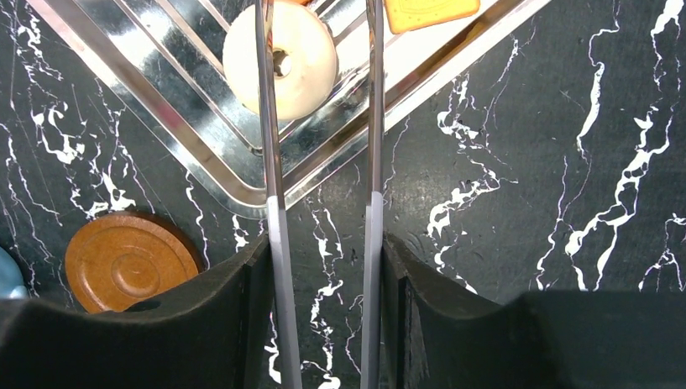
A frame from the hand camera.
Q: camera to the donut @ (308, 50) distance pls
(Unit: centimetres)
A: 21
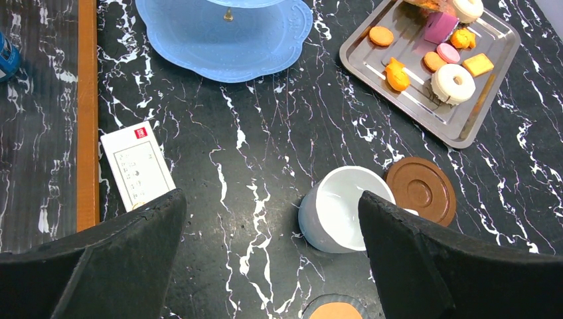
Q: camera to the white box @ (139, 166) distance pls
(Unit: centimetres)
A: 32
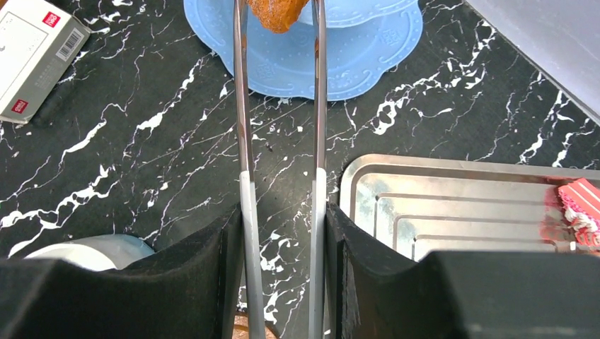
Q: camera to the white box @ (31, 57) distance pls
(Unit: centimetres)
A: 28
